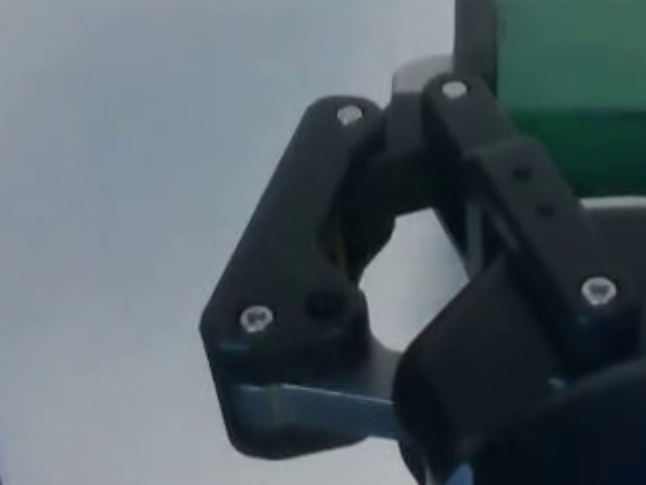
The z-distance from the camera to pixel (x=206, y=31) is 41.4 cm.
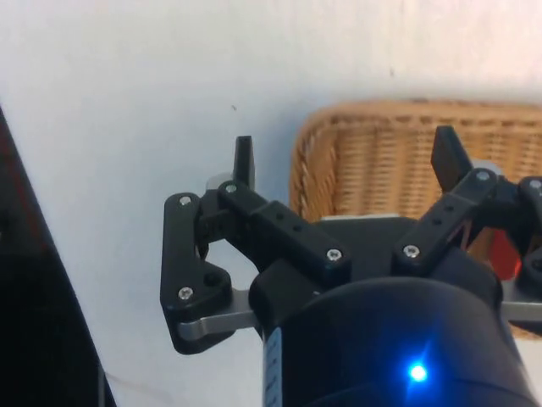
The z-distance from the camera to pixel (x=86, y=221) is 44.8 cm.
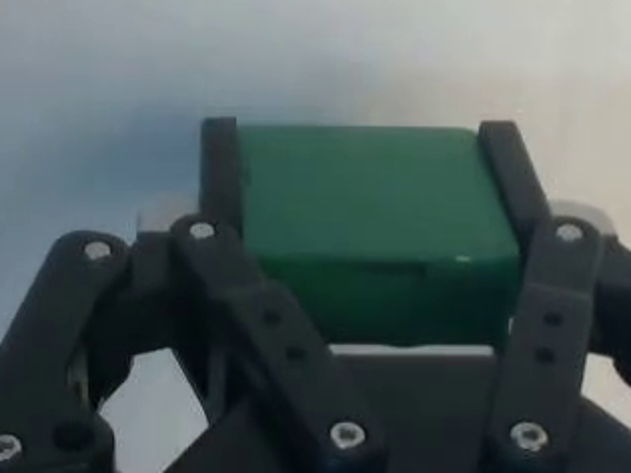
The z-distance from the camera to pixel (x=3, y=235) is 32.9 cm.
